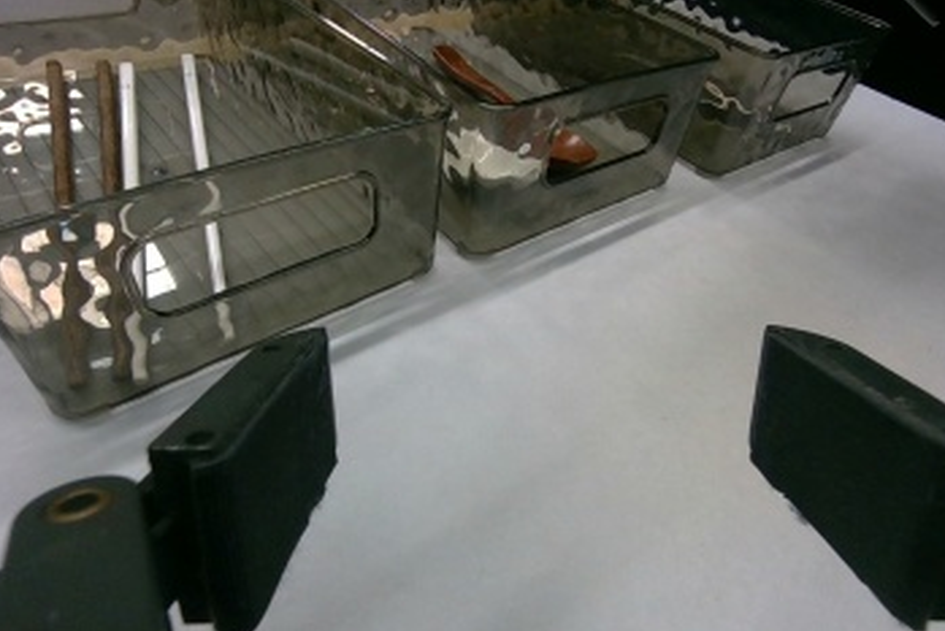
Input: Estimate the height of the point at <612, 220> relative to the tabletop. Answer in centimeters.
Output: 0.0 centimeters
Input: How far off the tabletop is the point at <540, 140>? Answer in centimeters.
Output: 5.9 centimeters
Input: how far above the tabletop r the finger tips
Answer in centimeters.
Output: 9.2 centimeters
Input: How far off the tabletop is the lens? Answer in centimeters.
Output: 17.5 centimeters
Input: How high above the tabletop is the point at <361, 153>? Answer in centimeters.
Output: 7.0 centimeters
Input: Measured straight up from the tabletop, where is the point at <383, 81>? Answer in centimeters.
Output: 6.5 centimeters
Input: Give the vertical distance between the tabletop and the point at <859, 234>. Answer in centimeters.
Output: 0.0 centimeters
